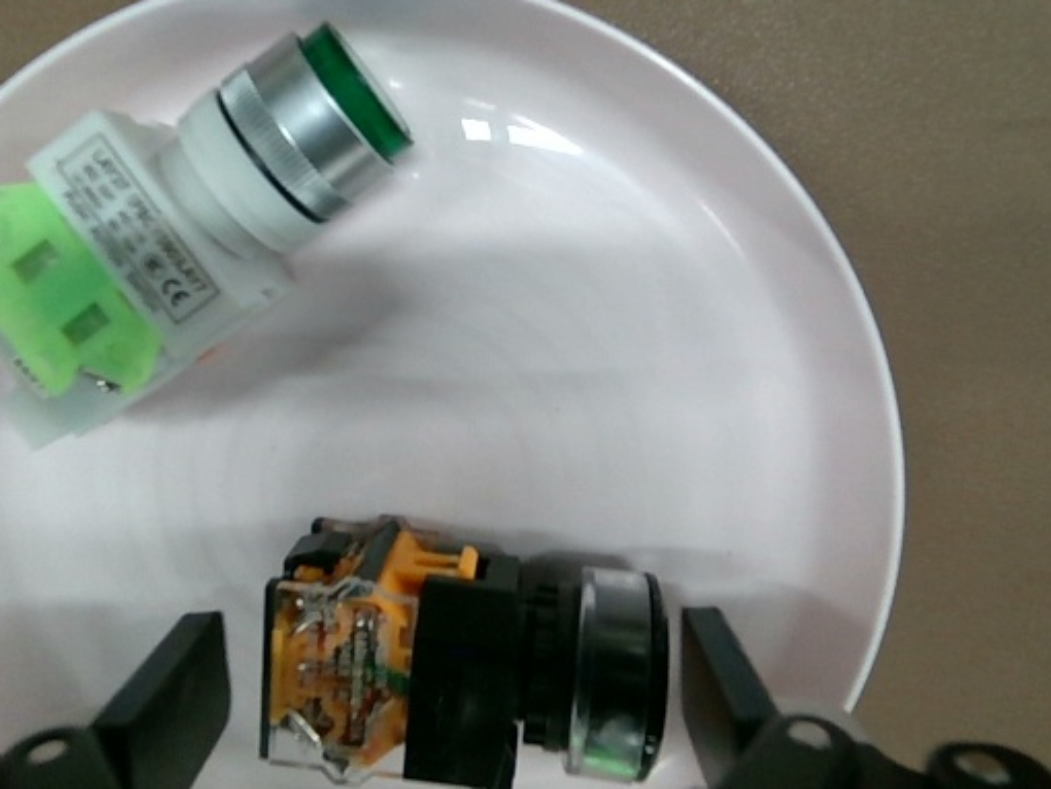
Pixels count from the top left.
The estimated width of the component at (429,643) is 1.5 inches.
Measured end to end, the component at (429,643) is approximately 2.6 inches.
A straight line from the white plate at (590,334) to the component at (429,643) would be 2.4 inches long.
